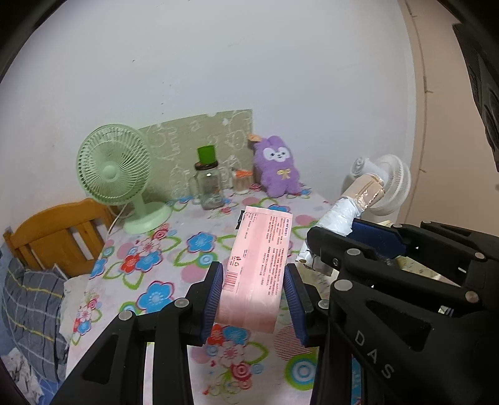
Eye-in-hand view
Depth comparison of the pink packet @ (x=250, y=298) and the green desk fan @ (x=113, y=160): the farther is the green desk fan.
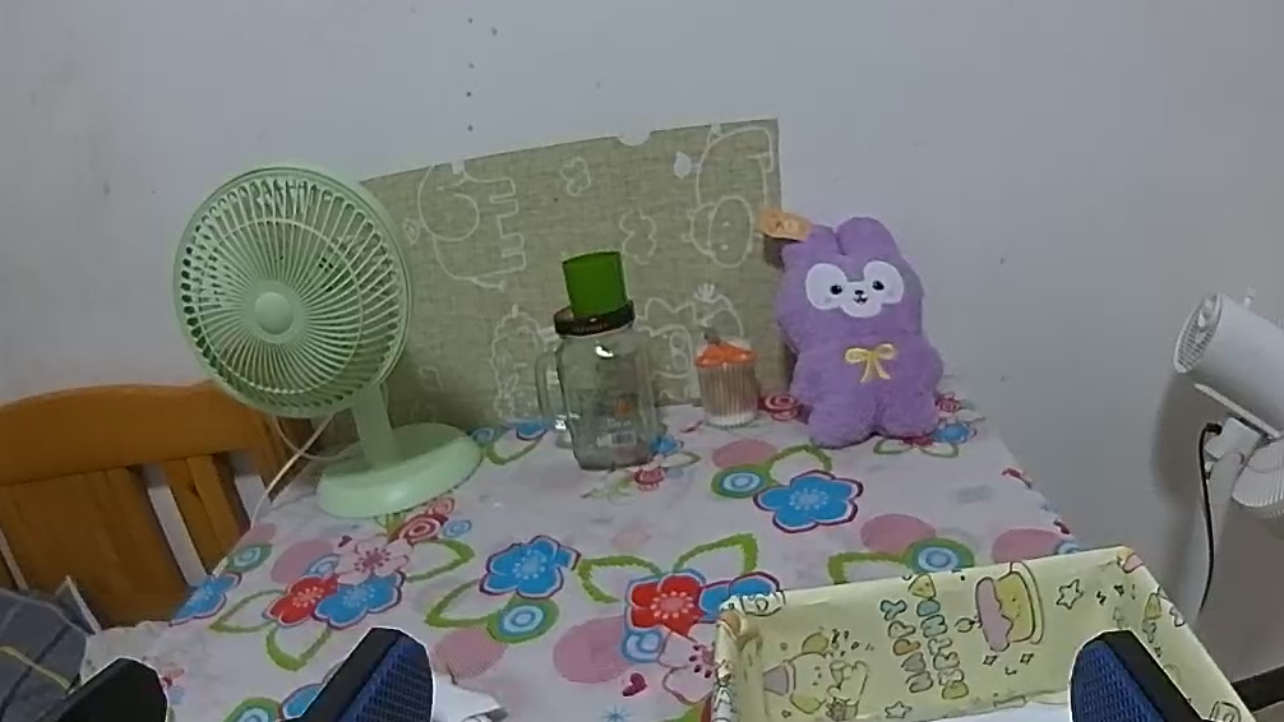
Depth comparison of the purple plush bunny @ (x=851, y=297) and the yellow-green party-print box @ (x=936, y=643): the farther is the purple plush bunny.
